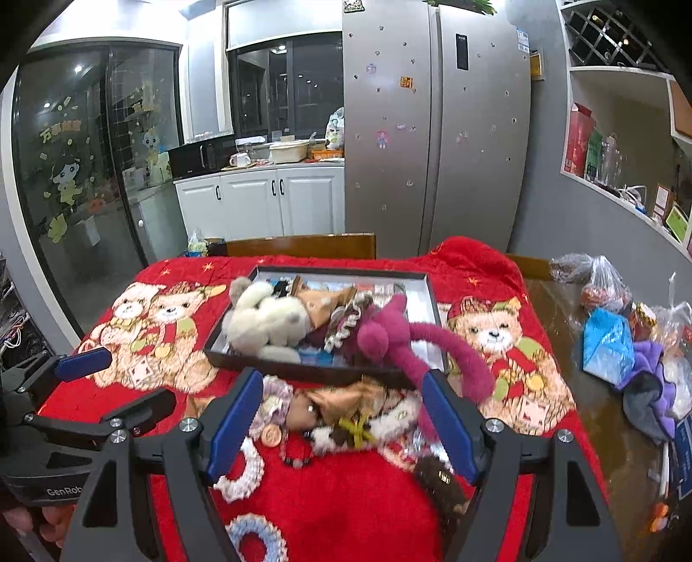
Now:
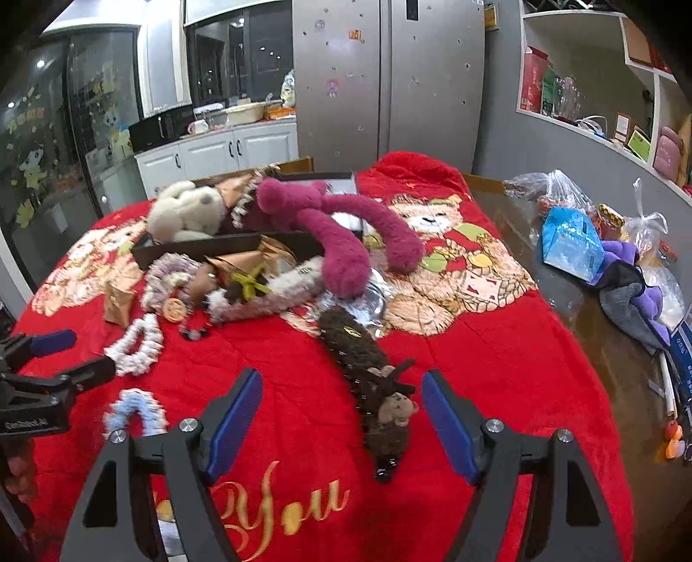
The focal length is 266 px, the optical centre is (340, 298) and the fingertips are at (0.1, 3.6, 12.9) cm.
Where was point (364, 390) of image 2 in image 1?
[452, 526]
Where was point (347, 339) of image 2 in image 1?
[441, 485]
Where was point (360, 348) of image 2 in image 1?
[451, 495]
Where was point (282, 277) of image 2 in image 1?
[382, 422]
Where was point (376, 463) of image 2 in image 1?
out of view
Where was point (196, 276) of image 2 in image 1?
[290, 403]
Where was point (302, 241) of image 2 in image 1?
[393, 376]
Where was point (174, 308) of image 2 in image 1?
[270, 433]
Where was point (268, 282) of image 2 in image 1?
[371, 428]
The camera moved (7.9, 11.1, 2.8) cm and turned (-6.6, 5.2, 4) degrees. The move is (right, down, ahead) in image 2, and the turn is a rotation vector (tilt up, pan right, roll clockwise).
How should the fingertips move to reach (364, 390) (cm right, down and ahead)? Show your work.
Same point in image 1: (452, 526)
Lens distortion: too large to triangulate
Depth ≈ 15.9 cm
Right of the camera ≈ 1.5 cm
Down from the camera ≈ 5.7 cm
From the fingertips = (right, down, depth) − fingertips = (1.5, 5.7, 15.9) − (0.1, 3.6, 12.9) = (1.4, 2.1, 3.0) cm
If I closed now, would that point be between the fingertips? no
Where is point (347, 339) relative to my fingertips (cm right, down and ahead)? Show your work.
Same point in image 1: (441, 485)
Lens distortion: too large to triangulate
Depth ≈ 18.4 cm
Right of the camera = (x − centre x) × depth ÷ focal length = (347 − 340) × 18.4 ÷ 266 = 0.5 cm
Down from the camera = (y − centre y) × depth ÷ focal length = (339 − 298) × 18.4 ÷ 266 = 2.8 cm
From the fingertips = (right, down, depth) − fingertips = (0.5, 2.8, 18.4) − (0.1, 3.6, 12.9) = (0.4, -0.8, 5.5) cm
If I closed now, would that point be between the fingertips? no
